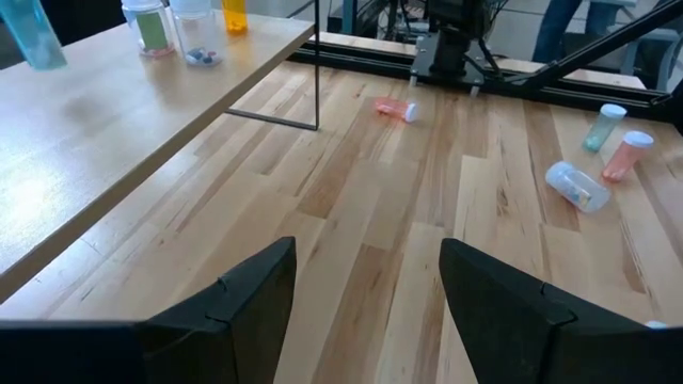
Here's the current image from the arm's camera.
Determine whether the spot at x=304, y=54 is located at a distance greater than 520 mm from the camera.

Yes

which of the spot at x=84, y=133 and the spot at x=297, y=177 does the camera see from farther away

spot at x=297, y=177

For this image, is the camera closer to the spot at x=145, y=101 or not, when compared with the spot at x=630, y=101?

Yes

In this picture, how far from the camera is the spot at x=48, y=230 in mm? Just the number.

162

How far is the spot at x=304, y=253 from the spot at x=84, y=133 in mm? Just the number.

198

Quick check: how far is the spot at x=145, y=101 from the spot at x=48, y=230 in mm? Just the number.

126

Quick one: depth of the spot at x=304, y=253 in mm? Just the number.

337

